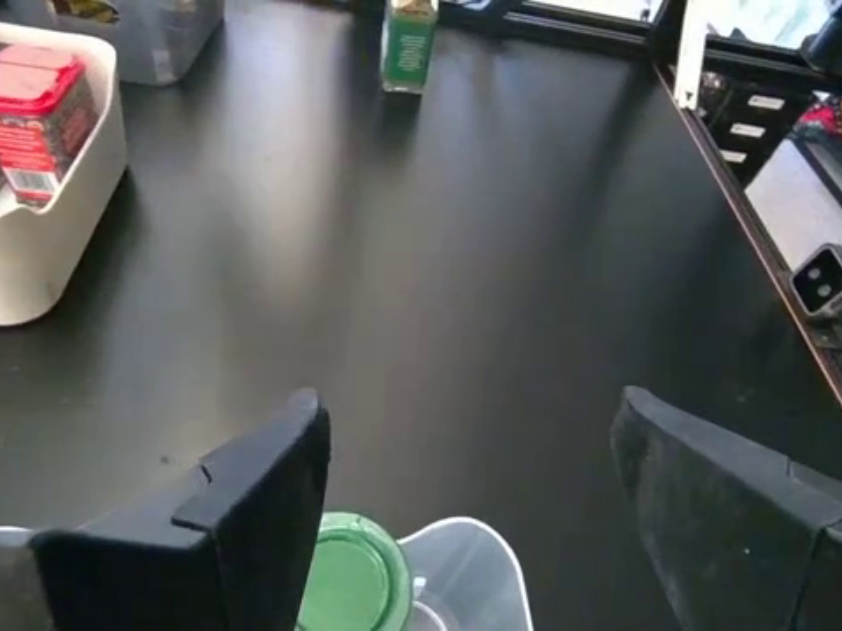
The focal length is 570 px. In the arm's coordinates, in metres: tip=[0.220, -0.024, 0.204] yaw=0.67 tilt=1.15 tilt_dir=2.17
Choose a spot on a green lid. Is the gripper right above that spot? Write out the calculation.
Green lid: pixel (351, 570)
Going straight down, the gripper lands at: (409, 582)
Error right in the picture ~ -0.017 m
Error up in the picture ~ 0.002 m
Picture right, in the arm's axes = (cos(yaw), sin(yaw)) = (cos(0.67), sin(0.67)) = (0.784, 0.621)
Picture up, in the arm's axes = (-sin(yaw), cos(yaw)) = (-0.621, 0.784)
Move = error right * picture right + error up * picture up = -0.017 * (0.784, 0.621) + 0.002 * (-0.621, 0.784) = (-0.015, -0.009) m
Target = tip + move = (0.220, -0.024) + (-0.015, -0.009) = (0.205, -0.033) m
Distance to move = sqrt((-0.015)**2 + (-0.009)**2) = 0.017 m
Lined up (within 0.02 m)? 0.017 < 0.02, so yes
